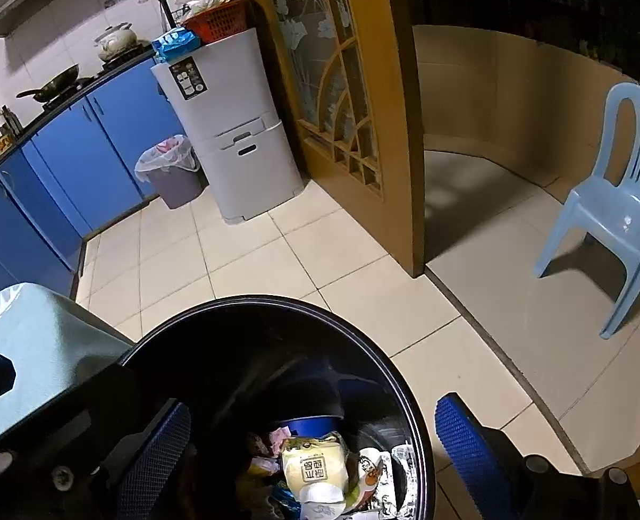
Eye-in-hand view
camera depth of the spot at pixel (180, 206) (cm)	152.2
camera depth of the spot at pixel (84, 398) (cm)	5.6
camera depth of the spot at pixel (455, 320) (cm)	77.7
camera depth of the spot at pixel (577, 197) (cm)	57.5
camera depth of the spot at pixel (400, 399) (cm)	13.4
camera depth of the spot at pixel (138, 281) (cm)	118.7
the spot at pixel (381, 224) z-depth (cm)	94.8
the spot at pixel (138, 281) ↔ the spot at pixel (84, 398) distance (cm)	132.4
